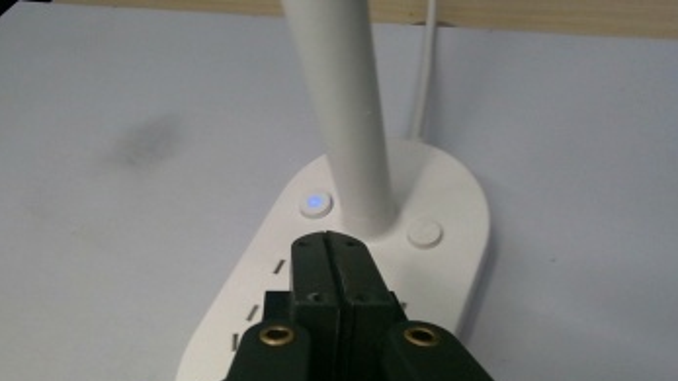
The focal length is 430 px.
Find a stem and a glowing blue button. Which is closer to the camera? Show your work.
Stem: pixel (340, 96), depth ≈ 12.5 cm
Glowing blue button: pixel (315, 204), depth ≈ 20.1 cm
Compare the depths: 12.5 < 20.1
Closer to the camera: stem
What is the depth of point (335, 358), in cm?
7.6
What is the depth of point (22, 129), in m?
0.387
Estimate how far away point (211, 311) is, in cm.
18.8
